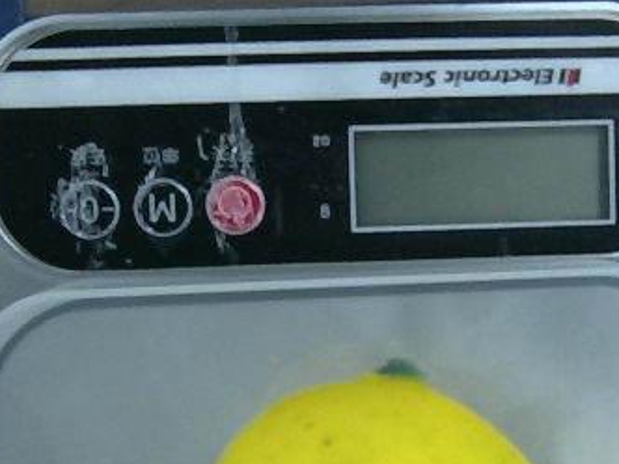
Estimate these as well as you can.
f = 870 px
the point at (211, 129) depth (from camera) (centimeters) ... 17.6
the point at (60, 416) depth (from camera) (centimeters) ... 16.2
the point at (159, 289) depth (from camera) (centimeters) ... 16.4
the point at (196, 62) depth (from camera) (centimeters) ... 17.7
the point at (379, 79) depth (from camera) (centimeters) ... 17.6
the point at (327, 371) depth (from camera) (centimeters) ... 16.2
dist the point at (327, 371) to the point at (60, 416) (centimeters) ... 5.0
